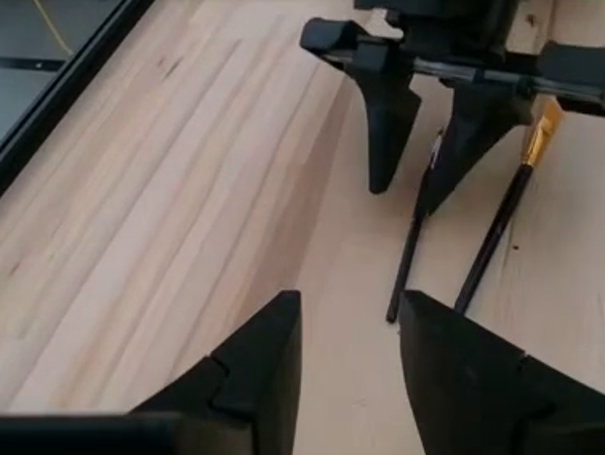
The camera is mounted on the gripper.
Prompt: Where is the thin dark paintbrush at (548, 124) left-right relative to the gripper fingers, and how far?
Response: 14.2 centimeters to the right.

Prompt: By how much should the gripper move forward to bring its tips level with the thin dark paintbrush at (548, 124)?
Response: That'd be 23.2 centimeters.

